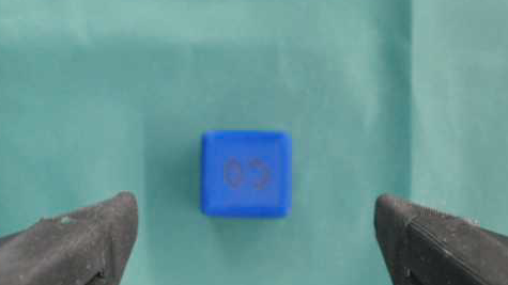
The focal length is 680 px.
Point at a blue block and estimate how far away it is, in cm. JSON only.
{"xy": [245, 174], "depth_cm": 30.1}
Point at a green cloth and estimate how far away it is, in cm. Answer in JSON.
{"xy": [77, 62], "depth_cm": 34.2}
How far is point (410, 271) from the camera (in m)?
0.142
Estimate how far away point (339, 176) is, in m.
0.344
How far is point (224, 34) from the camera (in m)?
0.344
